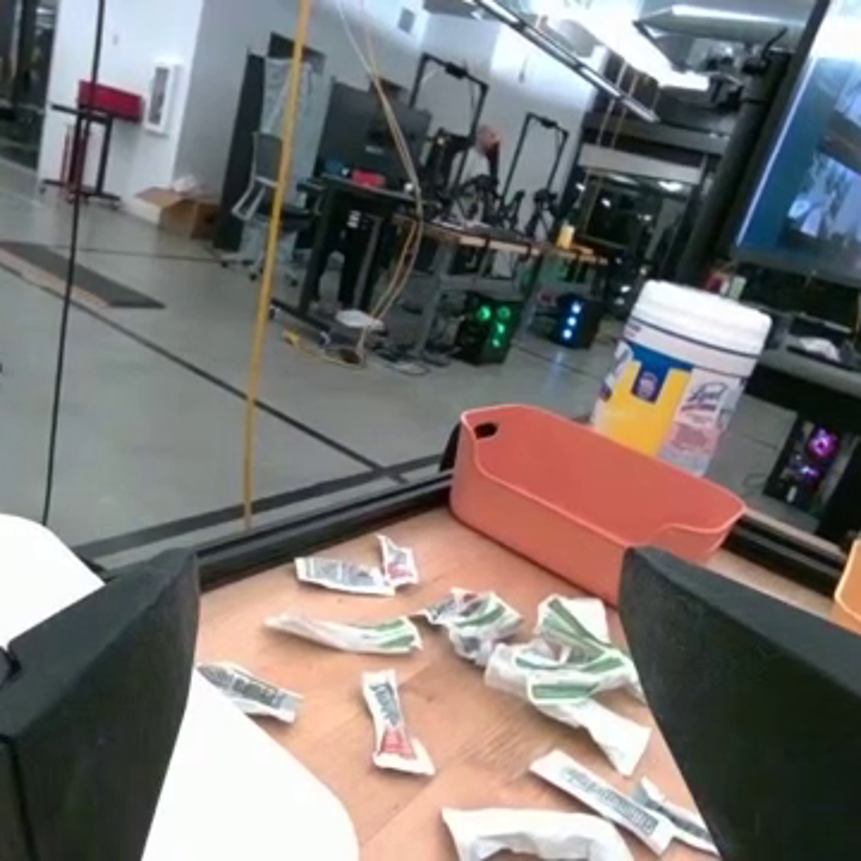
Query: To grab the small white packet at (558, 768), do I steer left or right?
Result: right
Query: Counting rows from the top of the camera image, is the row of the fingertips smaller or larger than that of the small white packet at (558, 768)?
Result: smaller
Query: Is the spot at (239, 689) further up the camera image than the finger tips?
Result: no
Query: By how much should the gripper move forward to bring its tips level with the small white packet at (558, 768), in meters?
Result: 0.18 m
